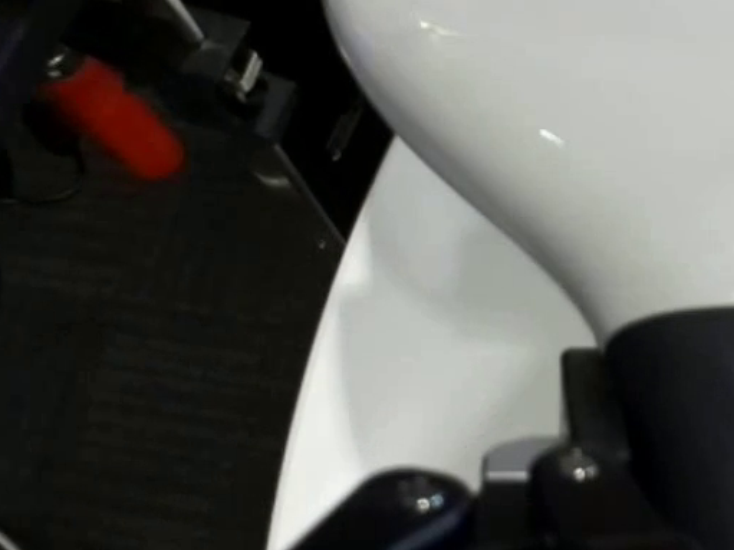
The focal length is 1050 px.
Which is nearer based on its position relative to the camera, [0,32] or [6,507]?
[0,32]

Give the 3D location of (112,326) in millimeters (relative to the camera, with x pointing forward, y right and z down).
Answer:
(1301, -294, 62)

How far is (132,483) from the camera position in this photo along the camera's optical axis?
1231mm

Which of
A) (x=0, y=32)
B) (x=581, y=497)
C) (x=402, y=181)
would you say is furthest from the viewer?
(x=402, y=181)

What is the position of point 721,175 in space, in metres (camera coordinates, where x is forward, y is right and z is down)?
(0.149, 0.052, -0.015)

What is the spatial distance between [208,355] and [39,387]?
0.640ft

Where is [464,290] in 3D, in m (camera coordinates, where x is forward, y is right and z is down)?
(0.323, 0.030, 0.005)

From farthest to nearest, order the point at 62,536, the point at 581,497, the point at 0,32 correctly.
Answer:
the point at 62,536, the point at 0,32, the point at 581,497

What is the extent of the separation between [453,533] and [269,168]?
0.306 meters

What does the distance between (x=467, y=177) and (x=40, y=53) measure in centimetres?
17.5

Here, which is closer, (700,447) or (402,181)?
(700,447)

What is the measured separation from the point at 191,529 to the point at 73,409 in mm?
201

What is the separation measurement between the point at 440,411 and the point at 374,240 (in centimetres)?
5.9

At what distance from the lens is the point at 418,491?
0.118 m

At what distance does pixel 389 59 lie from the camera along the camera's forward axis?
16.8 centimetres

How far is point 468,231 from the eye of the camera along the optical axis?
329 mm

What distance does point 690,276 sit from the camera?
146 mm

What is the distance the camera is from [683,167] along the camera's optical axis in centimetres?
15.1

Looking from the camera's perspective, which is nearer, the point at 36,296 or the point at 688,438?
the point at 688,438

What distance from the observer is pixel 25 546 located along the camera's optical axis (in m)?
1.216

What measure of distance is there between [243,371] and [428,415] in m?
0.964

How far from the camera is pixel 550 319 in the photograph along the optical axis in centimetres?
31.6

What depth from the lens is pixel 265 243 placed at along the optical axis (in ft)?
4.295
